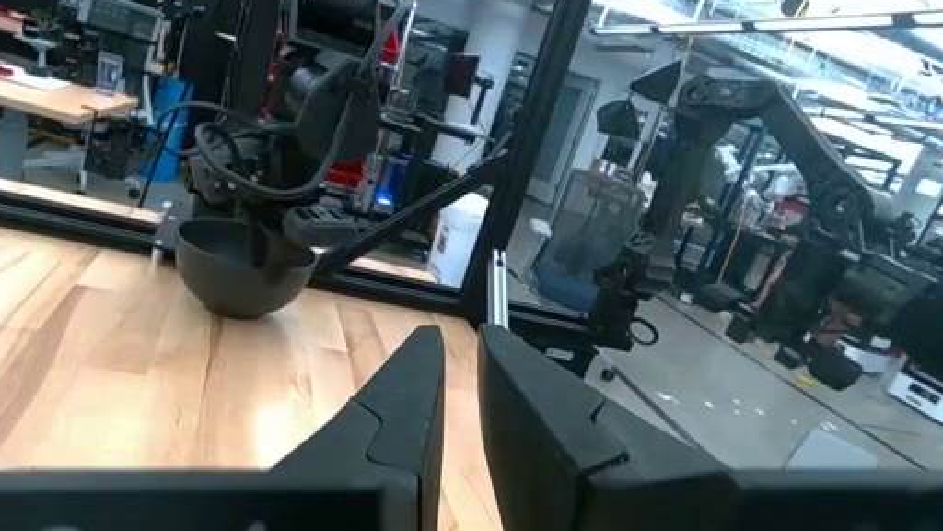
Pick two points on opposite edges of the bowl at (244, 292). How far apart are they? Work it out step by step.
True span ≈ 12.8 cm
Edges: (176, 247), (296, 294)
Span in pixels = √((296 − 176)² + (294 − 247)²) = 129 px
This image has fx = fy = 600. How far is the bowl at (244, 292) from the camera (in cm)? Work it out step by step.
Depth = focal length × true span / span in pixels = 600 × 12.8 / 129 = 59.5 cm
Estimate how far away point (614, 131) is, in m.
4.34
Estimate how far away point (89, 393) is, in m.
0.43
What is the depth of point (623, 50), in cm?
483.5
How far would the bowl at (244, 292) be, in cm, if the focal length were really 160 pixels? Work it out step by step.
Depth = focal length × true span / span in pixels = 160 × 12.8 / 129 = 15.9 cm
